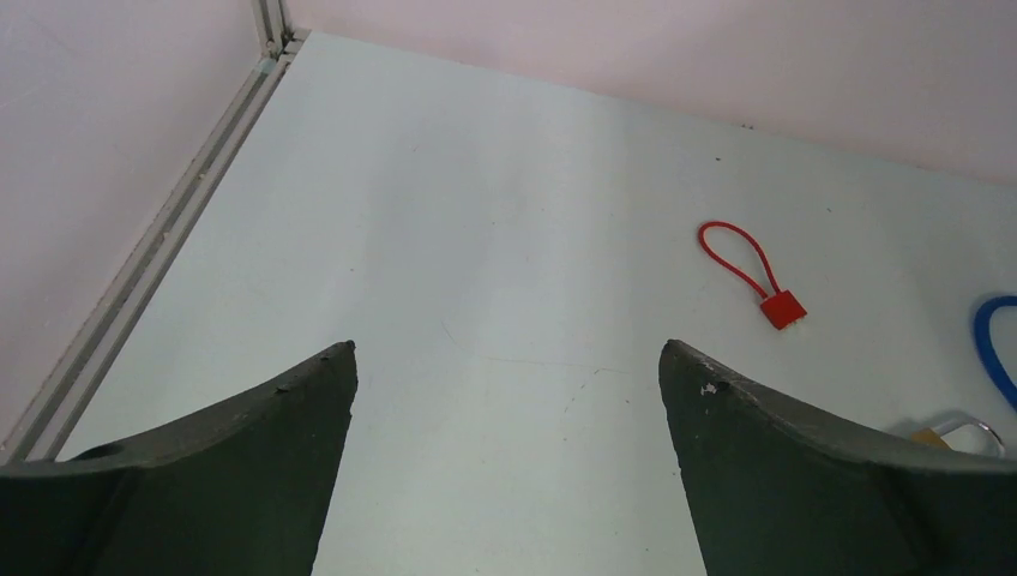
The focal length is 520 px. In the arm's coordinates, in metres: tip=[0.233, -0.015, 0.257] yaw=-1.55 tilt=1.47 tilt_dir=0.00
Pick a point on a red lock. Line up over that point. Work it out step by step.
Red lock: at (783, 310)
Going straight down, the gripper lands at: (449, 520)
Error right in the picture ≈ 0.307 m
Error up in the picture ≈ 0.193 m
Picture right, in the arm's axes = (cos(yaw), sin(yaw)) = (cos(-1.55), sin(-1.55)) = (0.021, -1.000)
Picture up, in the arm's axes = (-sin(yaw), cos(yaw)) = (1.000, 0.021)
Move = error right × picture right + error up × picture up = 0.307 × (0.021, -1.000) + 0.193 × (1.000, 0.021) = (0.199, -0.303) m
Goal = tip + move = (0.233, -0.015) + (0.199, -0.303) = (0.432, -0.318) m
Length of the move = √(0.199² + (-0.303)²) = 0.363 m
Lined up already (within 0.02 m)? 0.363 ≥ 0.02, so no
